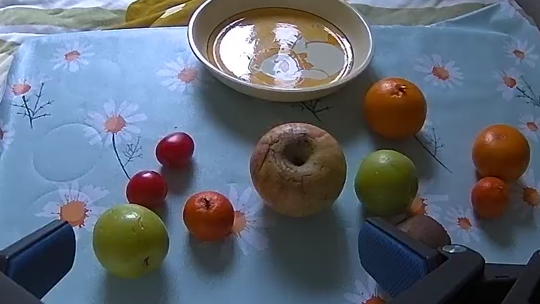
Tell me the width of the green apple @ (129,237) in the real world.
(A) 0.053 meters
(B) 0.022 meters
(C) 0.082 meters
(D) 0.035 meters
A
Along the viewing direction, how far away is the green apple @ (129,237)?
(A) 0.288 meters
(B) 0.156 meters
A
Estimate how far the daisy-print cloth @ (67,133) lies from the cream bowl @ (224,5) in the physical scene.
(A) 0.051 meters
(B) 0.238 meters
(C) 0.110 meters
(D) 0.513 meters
B
